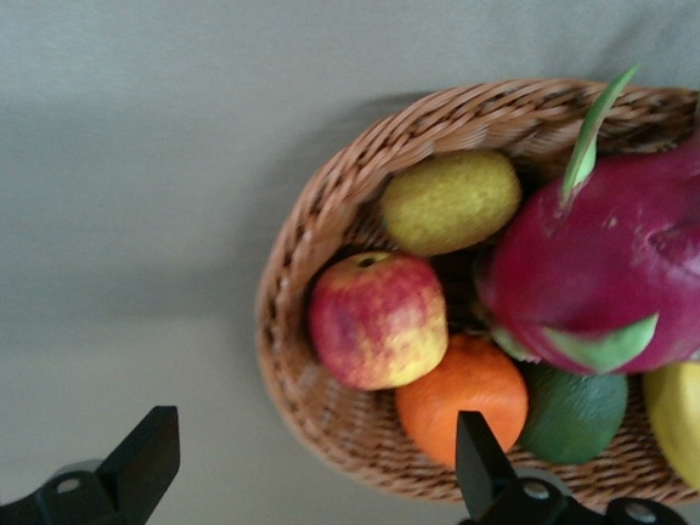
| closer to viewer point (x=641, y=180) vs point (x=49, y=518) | Point (x=49, y=518) |
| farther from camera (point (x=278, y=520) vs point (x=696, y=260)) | Point (x=278, y=520) |
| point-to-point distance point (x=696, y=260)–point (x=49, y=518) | 21.0 cm |
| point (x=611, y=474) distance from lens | 28.4 cm |
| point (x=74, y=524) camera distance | 8.8 cm |
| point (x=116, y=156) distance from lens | 26.2 cm |
